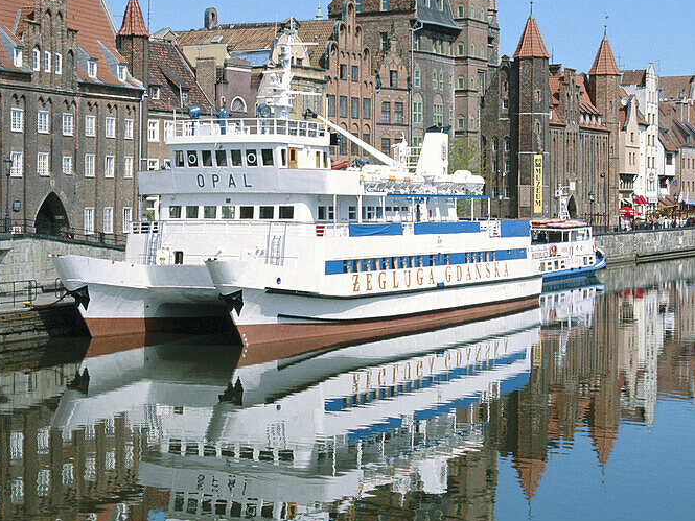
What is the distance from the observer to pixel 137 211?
65.3 m

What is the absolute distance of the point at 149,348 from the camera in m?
45.6

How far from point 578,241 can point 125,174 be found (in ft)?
103

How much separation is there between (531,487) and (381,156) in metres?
28.3

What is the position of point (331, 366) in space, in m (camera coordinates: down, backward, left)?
(3.74, -41.96, 0.56)

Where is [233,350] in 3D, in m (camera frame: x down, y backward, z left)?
(3.44, -45.59, 4.37)

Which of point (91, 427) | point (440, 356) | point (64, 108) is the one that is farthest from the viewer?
point (64, 108)

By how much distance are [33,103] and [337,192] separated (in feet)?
63.0

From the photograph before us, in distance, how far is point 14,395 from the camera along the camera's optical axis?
3634cm

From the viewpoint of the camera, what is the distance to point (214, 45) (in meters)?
77.7

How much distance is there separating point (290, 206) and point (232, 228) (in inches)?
94.4

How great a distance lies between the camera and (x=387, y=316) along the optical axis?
4942 cm

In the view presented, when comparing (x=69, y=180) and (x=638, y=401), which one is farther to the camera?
(x=69, y=180)

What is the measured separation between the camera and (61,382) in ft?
127

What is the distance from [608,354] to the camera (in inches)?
1887

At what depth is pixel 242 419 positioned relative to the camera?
3445 cm

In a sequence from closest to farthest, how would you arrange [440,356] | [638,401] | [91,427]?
1. [91,427]
2. [638,401]
3. [440,356]

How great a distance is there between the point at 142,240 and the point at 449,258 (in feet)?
47.9

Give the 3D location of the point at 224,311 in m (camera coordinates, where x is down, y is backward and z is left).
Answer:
(2.14, -49.71, 5.16)

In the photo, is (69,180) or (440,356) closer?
(440,356)

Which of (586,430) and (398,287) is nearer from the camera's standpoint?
(586,430)

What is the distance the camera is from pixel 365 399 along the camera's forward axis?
122 ft

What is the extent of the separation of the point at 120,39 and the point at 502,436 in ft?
133
